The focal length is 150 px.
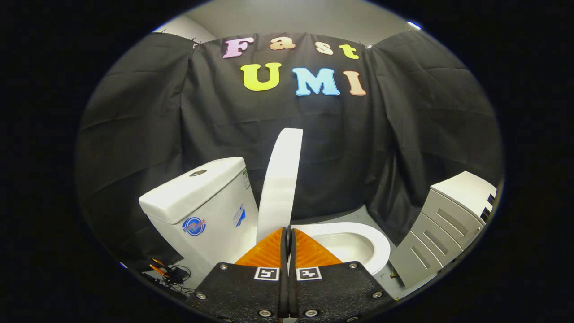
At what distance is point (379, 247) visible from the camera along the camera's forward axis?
1.139ft

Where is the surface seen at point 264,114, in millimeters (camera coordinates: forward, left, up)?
(983, 192, 442)

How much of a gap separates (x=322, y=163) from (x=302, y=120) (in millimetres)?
405

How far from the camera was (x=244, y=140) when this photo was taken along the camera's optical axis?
97.9 centimetres

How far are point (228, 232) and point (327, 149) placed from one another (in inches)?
37.71

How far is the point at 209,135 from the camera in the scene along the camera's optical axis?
0.911m

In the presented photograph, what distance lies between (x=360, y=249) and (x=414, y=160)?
34.42 inches

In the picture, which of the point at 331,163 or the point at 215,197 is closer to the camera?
the point at 215,197

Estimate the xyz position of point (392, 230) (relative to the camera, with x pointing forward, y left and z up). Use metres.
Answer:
(0.863, -0.800, -0.571)

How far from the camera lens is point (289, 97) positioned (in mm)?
1001

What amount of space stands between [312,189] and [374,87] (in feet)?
4.100

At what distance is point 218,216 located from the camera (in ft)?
0.869

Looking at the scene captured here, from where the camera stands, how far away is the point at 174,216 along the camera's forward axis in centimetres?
15.1

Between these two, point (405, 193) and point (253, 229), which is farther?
point (405, 193)

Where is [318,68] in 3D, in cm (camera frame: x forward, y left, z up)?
(100.2, -23.5, 100.3)

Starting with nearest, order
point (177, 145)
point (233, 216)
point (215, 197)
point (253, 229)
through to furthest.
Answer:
point (215, 197) → point (233, 216) → point (253, 229) → point (177, 145)

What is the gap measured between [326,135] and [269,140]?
0.428 m

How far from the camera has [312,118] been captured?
104.2 centimetres

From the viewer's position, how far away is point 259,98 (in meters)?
0.959

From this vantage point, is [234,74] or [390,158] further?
[390,158]

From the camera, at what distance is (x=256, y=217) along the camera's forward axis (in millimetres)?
484

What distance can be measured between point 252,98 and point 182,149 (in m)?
0.666

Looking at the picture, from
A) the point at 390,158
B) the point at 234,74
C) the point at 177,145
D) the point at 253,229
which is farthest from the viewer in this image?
the point at 390,158
